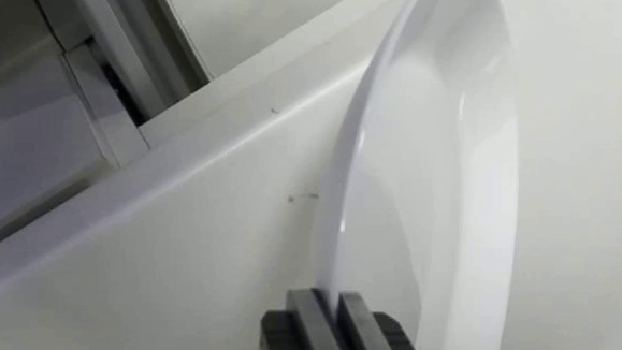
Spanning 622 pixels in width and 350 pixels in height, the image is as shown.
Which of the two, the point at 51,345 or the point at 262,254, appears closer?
the point at 51,345

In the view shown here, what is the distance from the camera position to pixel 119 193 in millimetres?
303

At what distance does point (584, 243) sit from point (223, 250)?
0.209 m

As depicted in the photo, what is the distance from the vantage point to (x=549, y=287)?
16.88 inches

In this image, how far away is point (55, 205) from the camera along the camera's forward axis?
1.130ft

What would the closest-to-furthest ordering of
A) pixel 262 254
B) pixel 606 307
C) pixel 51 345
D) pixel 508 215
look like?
pixel 508 215, pixel 51 345, pixel 262 254, pixel 606 307

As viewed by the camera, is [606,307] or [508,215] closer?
[508,215]

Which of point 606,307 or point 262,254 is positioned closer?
point 262,254

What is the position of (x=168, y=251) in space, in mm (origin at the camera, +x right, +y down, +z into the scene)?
(-62, 33, 312)

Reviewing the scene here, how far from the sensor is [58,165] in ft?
1.163

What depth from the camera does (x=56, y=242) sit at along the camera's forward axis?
0.967 feet

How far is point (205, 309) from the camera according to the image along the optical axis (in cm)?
33.4

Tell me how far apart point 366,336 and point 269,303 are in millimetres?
205

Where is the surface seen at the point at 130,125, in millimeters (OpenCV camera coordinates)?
(-100, -28, 403)

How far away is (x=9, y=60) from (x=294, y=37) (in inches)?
8.75

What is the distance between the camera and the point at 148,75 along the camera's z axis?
1.347 feet

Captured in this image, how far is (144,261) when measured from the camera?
0.309 metres

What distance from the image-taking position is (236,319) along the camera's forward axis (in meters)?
0.345

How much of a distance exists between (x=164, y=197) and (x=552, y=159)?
0.194 meters

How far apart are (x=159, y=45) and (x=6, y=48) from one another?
0.473 ft

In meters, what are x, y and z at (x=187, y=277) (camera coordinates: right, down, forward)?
(-0.055, 0.046, 0.322)

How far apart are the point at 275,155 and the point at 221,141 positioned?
2.4 centimetres

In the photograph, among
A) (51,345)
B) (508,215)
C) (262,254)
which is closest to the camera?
(508,215)
